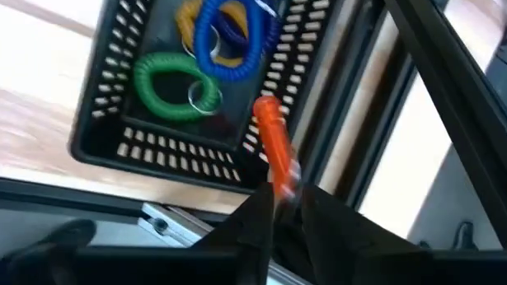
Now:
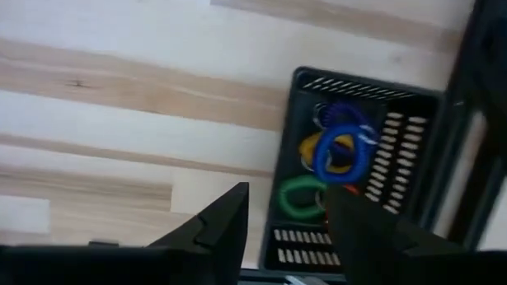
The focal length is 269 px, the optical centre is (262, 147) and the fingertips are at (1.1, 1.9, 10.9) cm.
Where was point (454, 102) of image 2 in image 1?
[364, 2]
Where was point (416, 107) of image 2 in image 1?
out of view
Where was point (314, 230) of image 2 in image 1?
[186, 140]
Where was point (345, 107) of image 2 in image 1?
out of view
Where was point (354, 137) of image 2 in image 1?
[247, 4]
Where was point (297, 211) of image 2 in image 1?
[164, 106]
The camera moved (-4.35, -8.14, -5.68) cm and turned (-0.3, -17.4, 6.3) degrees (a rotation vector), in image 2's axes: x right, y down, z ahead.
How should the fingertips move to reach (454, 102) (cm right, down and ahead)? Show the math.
In image 1: (364, 2)
Lens distortion: small
Without the rotation = (364, 2) rotated by (0.3, 17.4, -6.3) degrees = (452, -43)
Parallax in y = -43 - 102 = -145 px
Pixels from centre = -43 - 147 = -190 px
Depth = (focal length × move down - pixels from centre × move ahead) / parallax = (269 × (-8.14) - (-190) × (-5.68)) / (-145) = (-2189.66 - 1079.2) / (-145) = -3268.86 / (-145) = 22.5 cm
Right of the camera ≈ 16.3 cm
Down from the camera ≈ -3.8 cm
Offset = (right, down, depth) - fingertips = (16.3, -3.8, 22.5) - (1.1, 1.9, 10.9) = (15.2, -5.7, 11.6) cm
Between the fingers? no
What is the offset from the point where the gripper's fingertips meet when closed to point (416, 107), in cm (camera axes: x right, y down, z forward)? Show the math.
In image 1: out of view, so can't triangulate
Depth by eye ≈ 20.1 cm
Right of the camera = (x - centre x) × depth / focal length = (416 - 262) × 20.1 / 269 = 11.5 cm
Down from the camera = (y - centre y) × depth / focal length = (107 - 147) × 20.1 / 269 = -3.0 cm
Offset = (right, down, depth) - fingertips = (11.5, -3.0, 20.1) - (1.1, 1.9, 10.9) = (10.4, -4.9, 9.2) cm
Between the fingers? no
